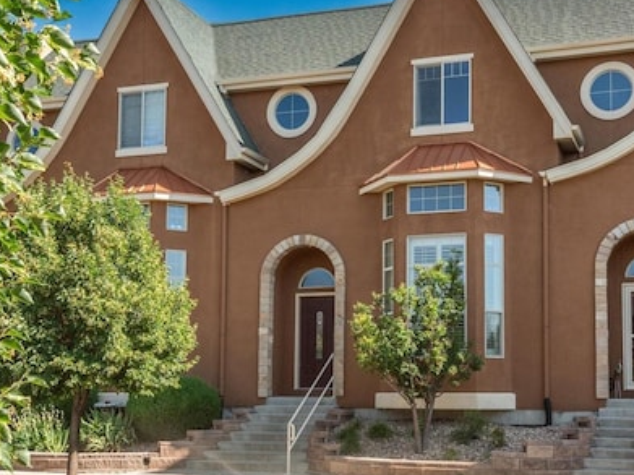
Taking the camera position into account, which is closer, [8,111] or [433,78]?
[8,111]

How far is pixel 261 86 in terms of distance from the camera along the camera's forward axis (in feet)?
86.8

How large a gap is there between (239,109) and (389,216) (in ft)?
21.5

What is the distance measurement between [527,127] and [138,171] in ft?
31.5

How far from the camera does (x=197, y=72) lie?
2535 centimetres

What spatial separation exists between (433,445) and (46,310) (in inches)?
303

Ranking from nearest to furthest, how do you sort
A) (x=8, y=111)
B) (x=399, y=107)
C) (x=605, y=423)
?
1. (x=8, y=111)
2. (x=605, y=423)
3. (x=399, y=107)

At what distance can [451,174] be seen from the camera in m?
20.8

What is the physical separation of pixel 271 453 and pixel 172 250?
582cm

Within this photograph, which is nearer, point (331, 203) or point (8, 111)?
point (8, 111)

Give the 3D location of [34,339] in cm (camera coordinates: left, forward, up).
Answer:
(465, 1710, -169)

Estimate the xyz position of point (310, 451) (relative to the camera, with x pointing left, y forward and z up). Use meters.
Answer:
(0.12, 20.13, -4.24)

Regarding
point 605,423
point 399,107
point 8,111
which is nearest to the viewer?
point 8,111

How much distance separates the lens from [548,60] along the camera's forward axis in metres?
23.5

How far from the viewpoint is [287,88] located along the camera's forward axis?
86.4 ft

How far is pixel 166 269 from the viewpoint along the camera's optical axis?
19.3 m

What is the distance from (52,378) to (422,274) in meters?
7.14

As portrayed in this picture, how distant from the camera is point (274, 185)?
24.1m

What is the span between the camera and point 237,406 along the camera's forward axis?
23.7m

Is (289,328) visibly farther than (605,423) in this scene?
Yes

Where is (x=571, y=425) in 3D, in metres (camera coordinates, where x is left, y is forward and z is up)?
(-5.02, 19.68, -3.71)

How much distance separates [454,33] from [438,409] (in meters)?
8.37

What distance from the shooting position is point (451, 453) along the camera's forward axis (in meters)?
18.6
